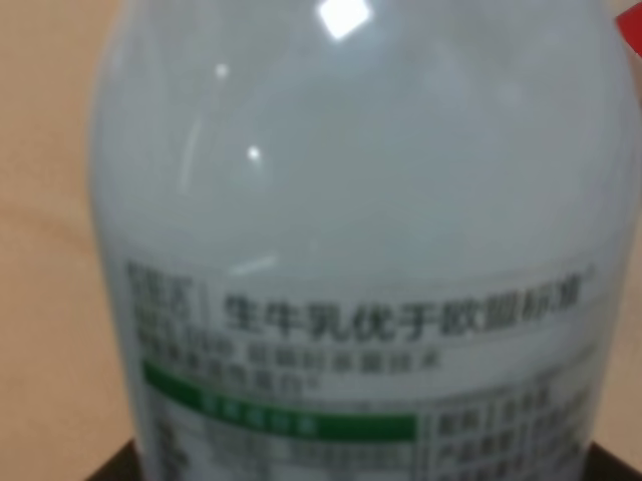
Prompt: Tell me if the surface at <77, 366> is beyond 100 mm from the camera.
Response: yes

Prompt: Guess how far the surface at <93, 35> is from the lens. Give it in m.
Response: 0.341

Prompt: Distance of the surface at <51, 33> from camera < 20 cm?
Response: no

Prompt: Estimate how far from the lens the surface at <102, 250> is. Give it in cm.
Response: 31.9

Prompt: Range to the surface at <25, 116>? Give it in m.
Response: 0.330

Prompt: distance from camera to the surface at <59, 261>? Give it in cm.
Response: 31.7

